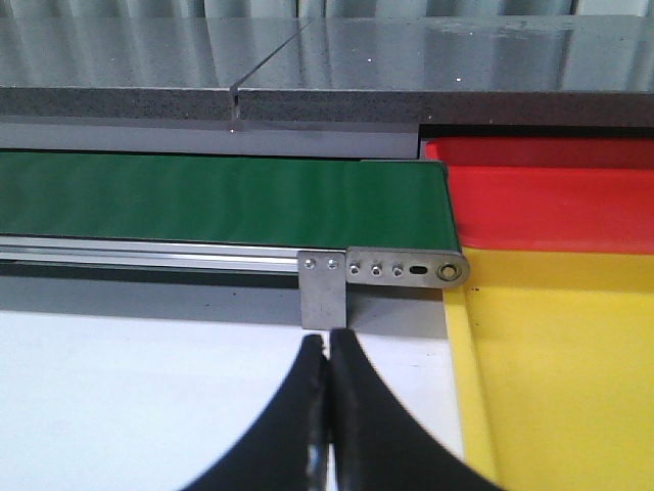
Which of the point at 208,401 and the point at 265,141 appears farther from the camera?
the point at 265,141

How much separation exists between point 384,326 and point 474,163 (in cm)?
31.8

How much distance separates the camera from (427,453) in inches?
2.66

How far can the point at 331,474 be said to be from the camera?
93 millimetres

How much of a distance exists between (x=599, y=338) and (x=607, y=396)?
54 mm

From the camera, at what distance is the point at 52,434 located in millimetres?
302

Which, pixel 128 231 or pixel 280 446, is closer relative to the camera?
pixel 280 446

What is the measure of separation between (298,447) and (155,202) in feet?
1.193

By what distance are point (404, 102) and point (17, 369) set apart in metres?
0.452

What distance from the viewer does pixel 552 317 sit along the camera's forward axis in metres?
0.372

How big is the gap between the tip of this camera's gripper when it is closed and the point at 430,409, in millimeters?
215

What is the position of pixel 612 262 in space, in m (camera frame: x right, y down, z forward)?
(0.221, 0.022, 0.389)

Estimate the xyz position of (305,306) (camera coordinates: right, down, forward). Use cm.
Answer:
(-1.3, 5.2, 36.3)

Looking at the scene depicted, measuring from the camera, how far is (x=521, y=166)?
1.991 feet

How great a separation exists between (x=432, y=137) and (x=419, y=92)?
6.6 centimetres

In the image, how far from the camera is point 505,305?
38.6 centimetres

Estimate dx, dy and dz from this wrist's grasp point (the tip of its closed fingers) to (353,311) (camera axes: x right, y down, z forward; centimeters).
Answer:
(2.0, 2.8, 27.2)

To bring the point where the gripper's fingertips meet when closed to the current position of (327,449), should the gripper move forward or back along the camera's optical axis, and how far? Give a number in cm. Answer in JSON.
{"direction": "back", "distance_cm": 3.5}

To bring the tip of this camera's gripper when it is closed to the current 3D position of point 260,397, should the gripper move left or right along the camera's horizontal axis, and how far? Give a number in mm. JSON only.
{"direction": "left", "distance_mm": 43}

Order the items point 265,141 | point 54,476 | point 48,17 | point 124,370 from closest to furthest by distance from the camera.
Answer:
point 54,476, point 124,370, point 265,141, point 48,17

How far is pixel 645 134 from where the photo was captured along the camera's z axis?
58.2 cm

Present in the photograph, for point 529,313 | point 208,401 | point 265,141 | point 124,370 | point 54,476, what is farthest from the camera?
point 265,141

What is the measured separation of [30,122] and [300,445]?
0.727 m

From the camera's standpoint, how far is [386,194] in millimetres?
406

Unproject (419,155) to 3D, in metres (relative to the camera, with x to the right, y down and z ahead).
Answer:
(0.120, -0.097, 0.629)

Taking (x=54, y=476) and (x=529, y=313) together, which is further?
(x=529, y=313)

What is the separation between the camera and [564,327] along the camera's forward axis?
363mm
